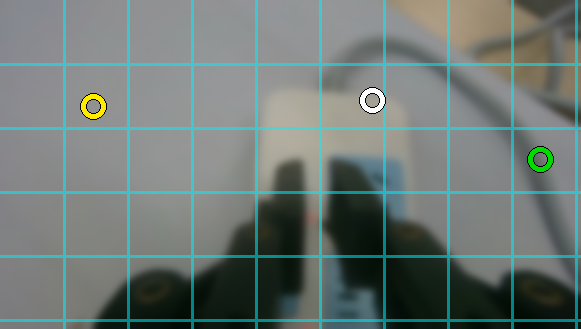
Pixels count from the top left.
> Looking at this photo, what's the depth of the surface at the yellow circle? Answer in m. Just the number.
0.169
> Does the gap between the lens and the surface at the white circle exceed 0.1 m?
yes
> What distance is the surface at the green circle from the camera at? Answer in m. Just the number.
0.167
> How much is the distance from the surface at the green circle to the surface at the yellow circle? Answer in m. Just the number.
0.256
